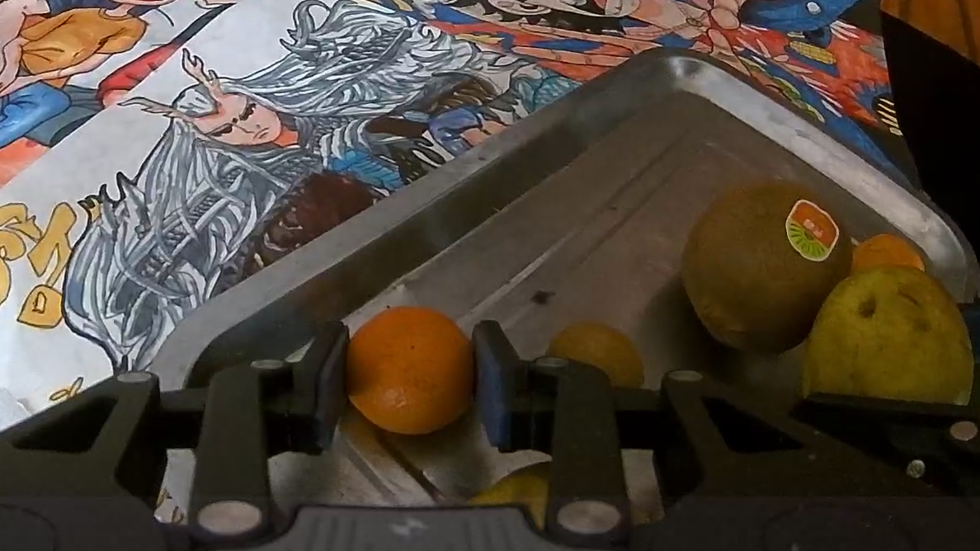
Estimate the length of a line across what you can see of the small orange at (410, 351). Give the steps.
Actual span ≈ 3.2 cm
Opposite edges: (410, 305), (410, 435)
Apparent span = 435 - 305 = 130 px
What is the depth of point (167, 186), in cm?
21.3
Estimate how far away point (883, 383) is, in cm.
10.9
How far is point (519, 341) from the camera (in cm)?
18.2
